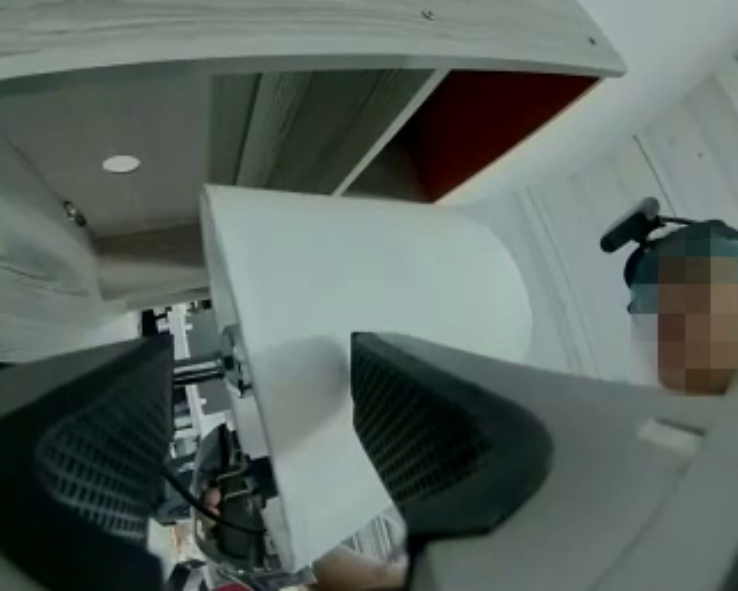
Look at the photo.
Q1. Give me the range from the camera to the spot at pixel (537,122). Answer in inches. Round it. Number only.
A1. 13

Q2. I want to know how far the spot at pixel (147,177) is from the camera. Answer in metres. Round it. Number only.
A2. 0.40

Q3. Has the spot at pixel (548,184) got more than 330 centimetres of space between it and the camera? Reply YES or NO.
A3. NO

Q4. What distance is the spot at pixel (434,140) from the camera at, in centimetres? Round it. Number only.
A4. 47

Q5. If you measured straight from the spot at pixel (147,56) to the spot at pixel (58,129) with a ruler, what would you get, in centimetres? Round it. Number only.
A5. 29

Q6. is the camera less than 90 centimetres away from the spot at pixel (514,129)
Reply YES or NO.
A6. YES

